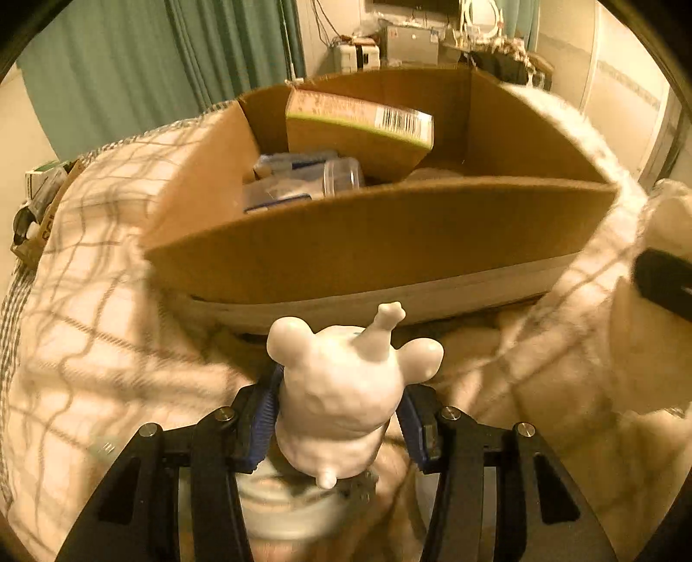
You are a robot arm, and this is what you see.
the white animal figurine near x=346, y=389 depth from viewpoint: 2.8 inches
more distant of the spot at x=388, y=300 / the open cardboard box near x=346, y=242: The spot at x=388, y=300
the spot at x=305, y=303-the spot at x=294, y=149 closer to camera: The spot at x=305, y=303
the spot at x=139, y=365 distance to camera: 4.1 inches
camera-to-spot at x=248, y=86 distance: 62.0 inches
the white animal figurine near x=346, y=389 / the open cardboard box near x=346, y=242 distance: 1.8 inches
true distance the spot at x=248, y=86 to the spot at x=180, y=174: 89.9 inches
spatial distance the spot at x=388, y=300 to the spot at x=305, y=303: 1.4 inches
